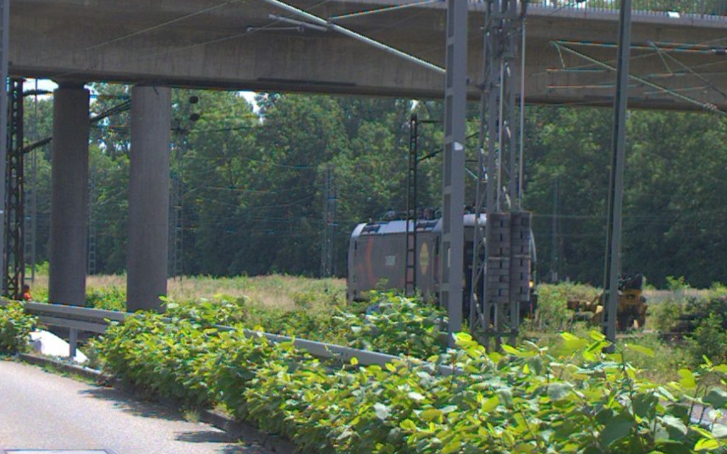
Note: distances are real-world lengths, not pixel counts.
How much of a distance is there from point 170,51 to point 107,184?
838 centimetres

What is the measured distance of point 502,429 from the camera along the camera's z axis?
13.5 metres

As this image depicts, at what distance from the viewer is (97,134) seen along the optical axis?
78.2 metres

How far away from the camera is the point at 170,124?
235 ft

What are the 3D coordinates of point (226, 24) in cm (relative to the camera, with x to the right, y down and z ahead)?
(-338, -497, 7148)

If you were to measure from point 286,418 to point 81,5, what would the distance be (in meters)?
44.6

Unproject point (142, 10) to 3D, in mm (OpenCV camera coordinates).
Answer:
(-5217, -5087, 68537)

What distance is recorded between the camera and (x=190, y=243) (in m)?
71.8

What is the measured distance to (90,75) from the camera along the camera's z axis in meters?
78.0

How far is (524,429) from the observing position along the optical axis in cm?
1377

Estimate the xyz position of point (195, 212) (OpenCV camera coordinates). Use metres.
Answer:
(-4.19, -0.36, 72.04)

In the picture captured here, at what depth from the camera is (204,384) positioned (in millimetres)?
28716

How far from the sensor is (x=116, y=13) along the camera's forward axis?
69.3 metres

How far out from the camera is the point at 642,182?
44.4m

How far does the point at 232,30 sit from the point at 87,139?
8033mm
